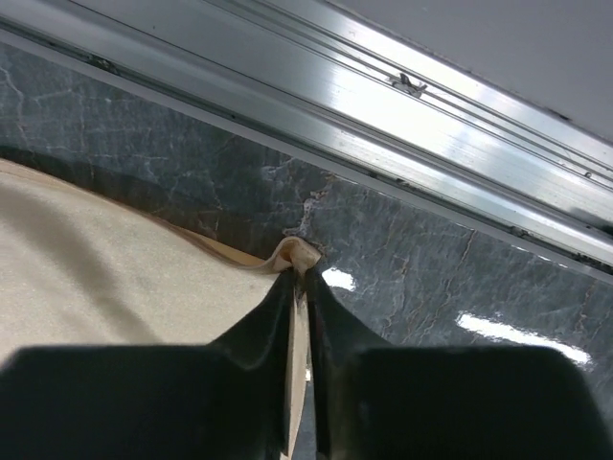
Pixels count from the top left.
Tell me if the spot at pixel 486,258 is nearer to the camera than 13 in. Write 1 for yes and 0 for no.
1
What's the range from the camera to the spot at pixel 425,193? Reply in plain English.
The spot at pixel 425,193 sits about 5.9 in away.
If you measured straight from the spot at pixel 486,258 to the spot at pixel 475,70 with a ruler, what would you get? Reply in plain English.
Approximately 2.9 in.
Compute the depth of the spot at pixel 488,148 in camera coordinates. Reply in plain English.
Roughly 6.3 in.
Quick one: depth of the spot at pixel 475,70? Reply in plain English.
Roughly 5.7 in.
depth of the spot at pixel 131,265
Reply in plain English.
5.5 in, roughly.
